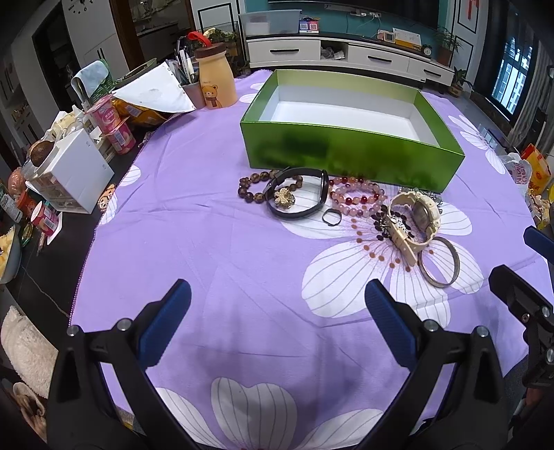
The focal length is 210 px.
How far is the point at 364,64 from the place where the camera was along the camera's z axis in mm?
1380

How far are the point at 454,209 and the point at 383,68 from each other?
6.255 feet

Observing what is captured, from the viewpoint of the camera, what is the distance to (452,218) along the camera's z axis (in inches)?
8.37

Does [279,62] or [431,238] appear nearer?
[431,238]

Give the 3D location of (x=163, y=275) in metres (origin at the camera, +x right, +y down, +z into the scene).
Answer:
(-0.123, 0.061, 0.202)

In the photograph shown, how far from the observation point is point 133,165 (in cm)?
31.3

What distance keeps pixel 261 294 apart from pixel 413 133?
37.1cm

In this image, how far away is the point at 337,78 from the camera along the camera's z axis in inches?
12.30

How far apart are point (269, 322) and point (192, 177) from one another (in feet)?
0.702

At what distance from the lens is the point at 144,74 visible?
0.344 metres

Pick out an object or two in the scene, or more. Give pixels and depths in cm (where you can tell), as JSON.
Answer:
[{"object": "bear-print bottle", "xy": [215, 81], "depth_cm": 34.0}, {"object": "cream watch", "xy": [417, 216], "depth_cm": 20.4}, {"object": "silver bangle", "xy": [439, 262]}, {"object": "white box", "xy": [74, 173]}, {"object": "small dark ring", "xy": [331, 217]}, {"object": "empty green box", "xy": [346, 152], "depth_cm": 22.4}]

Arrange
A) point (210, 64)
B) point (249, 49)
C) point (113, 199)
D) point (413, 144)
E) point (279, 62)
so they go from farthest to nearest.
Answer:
point (279, 62)
point (249, 49)
point (210, 64)
point (113, 199)
point (413, 144)

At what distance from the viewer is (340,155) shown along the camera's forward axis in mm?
229

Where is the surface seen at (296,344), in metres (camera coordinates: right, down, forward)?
(0.017, 0.108, 0.160)

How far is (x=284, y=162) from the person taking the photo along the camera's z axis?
25.8cm

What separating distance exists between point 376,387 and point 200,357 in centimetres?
16.2

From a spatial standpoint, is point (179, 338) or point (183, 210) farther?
point (183, 210)

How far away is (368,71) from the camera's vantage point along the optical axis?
145.3cm
